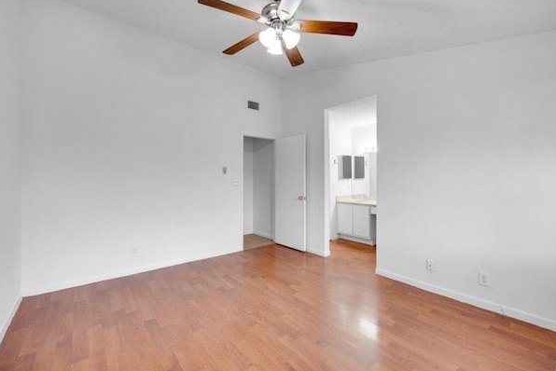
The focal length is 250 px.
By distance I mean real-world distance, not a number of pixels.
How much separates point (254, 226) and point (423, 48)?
4.37 metres

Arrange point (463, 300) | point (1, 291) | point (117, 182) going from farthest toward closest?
point (117, 182)
point (463, 300)
point (1, 291)

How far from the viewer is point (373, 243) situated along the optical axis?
4.82m

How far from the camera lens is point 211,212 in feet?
13.2

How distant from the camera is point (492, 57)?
242 centimetres

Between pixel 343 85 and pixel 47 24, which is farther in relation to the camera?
pixel 343 85

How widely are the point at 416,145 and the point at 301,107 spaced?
2114 mm

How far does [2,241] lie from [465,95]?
4466mm

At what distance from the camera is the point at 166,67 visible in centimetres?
351

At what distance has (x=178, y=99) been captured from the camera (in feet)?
11.9

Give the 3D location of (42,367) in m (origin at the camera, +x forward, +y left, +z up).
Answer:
(1.77, 1.61, -1.24)

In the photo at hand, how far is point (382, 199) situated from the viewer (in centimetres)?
330

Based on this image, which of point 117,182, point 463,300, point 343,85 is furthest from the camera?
point 343,85

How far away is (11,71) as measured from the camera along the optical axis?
2340 mm

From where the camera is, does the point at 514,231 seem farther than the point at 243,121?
No

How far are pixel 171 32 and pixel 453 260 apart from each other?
4377 mm

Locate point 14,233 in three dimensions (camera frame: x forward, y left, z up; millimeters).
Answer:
(2439, 2487, -451)

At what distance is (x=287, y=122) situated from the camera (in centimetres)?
467

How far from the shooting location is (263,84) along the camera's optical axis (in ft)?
15.0

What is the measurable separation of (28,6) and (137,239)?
109 inches

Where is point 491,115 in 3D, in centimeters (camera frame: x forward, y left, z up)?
(244, -211, 70)

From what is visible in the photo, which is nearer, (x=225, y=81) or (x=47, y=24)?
(x=47, y=24)

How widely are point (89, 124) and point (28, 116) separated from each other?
1.65 feet
